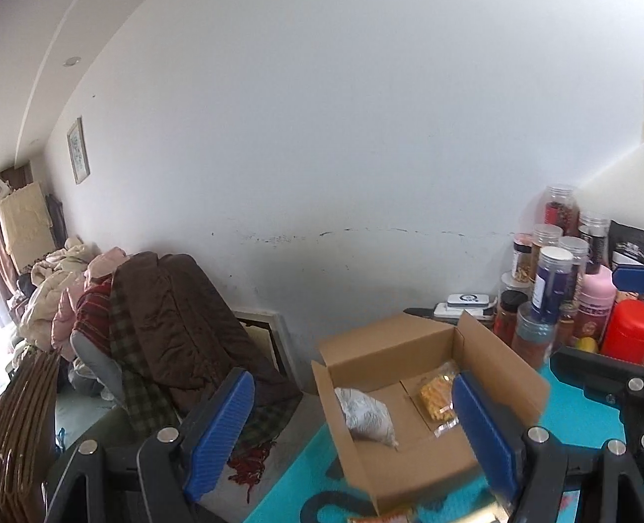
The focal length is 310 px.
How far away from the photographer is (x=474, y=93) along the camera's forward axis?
0.483 metres

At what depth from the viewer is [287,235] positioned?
84.6 cm

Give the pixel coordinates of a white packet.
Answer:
(366, 413)

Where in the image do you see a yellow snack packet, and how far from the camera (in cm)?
[438,396], 40.8 cm

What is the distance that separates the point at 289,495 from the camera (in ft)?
1.060

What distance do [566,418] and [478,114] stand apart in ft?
1.898

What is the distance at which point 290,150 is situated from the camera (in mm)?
733

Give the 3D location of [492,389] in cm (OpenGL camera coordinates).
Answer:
(25.8, -19.2, -38.1)

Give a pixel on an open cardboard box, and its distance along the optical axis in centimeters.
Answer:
(401,460), 34.6 centimeters

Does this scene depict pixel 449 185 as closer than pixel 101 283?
Yes

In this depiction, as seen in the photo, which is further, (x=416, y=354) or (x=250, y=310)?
(x=250, y=310)

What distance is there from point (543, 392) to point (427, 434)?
18.4 cm

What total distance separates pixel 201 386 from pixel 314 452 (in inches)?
18.41

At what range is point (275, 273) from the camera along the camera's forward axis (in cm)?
92.6

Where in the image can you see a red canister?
[629, 331]

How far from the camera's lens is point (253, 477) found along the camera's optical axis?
24.33 inches

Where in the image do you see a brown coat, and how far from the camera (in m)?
(178, 321), 0.735 m

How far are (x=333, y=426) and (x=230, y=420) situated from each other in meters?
0.270

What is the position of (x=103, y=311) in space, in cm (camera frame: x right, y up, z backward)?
(-54.6, -10.6, -60.5)

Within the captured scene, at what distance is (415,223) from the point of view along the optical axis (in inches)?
25.94

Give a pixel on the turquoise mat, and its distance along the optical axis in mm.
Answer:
(297, 510), 301 mm

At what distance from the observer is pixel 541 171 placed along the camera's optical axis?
18.71 inches

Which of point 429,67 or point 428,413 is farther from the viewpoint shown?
point 429,67
